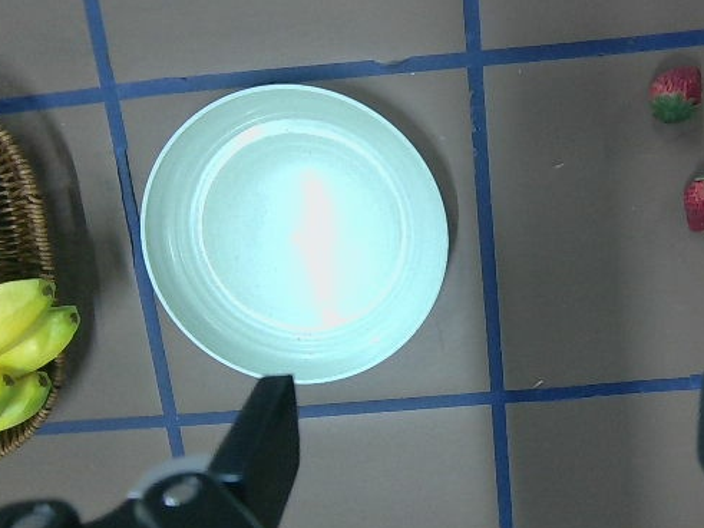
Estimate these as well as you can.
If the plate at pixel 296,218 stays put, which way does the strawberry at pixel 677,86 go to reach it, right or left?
left

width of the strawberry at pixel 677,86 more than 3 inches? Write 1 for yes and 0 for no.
0

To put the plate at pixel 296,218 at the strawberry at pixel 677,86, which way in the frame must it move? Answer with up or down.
up

